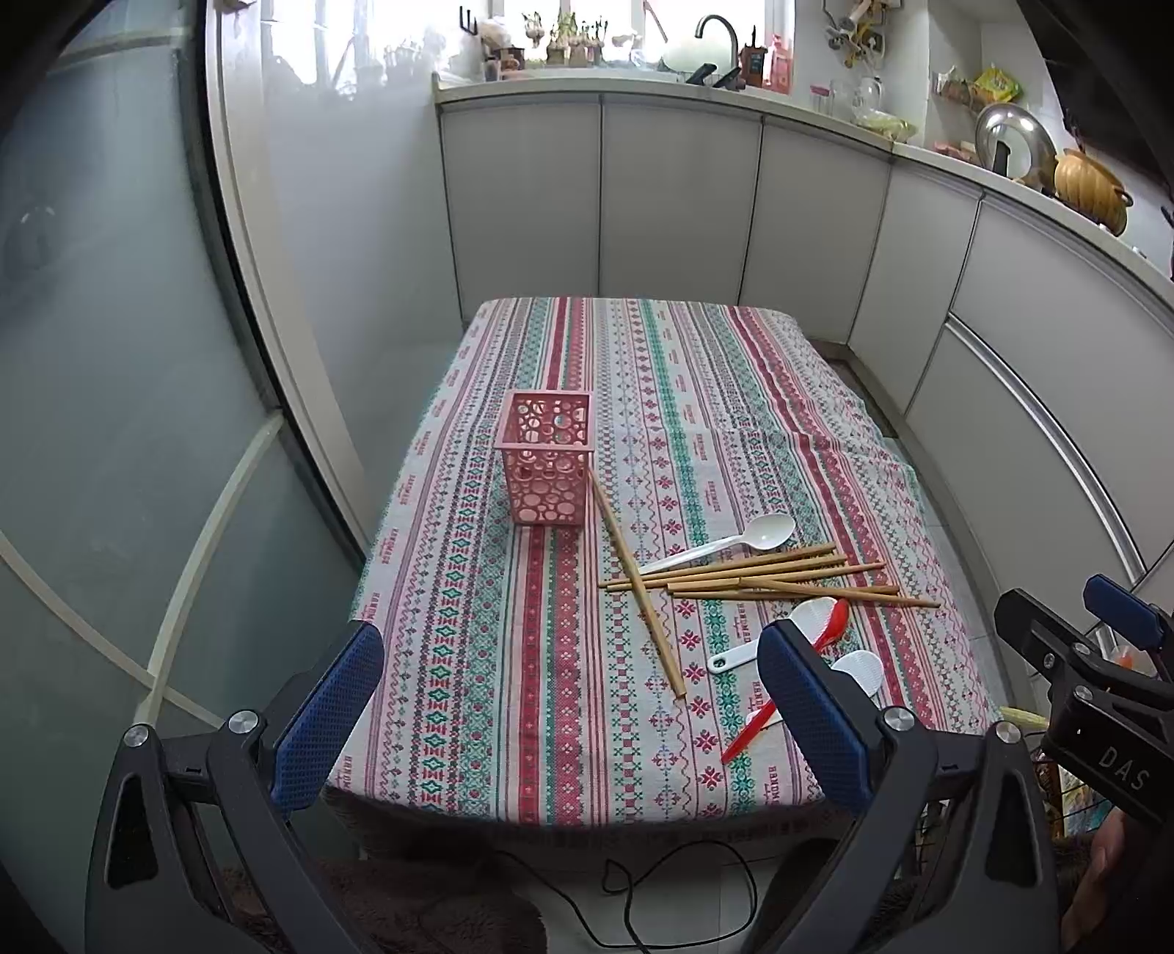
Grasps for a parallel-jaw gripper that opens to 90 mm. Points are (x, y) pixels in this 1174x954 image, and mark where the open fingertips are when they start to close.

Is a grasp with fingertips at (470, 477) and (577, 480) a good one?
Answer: No

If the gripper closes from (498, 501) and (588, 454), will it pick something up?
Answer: No

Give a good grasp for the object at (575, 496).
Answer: [[494, 461], [599, 465]]

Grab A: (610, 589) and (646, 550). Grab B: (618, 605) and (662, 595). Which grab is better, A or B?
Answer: A

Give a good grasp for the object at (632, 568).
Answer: [[606, 572], [646, 555]]

